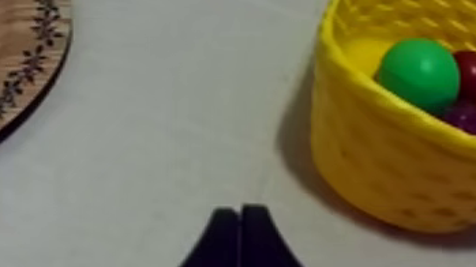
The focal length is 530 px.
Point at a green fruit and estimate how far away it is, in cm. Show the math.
Pixel: (419, 70)
Edges: (387, 54), (459, 90)
Size in the image = sqrt((459 - 387)^2 + (90 - 54)^2) = 80 px
Physical size ≈ 6.1 cm
Distance = focal length * physical size / size in the image = 530 * 6.1 / 80 = 40.4 cm
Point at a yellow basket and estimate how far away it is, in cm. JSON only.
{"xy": [428, 176], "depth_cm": 27.5}
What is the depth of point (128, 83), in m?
0.36
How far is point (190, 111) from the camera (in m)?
0.36
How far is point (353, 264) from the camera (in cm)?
30.5
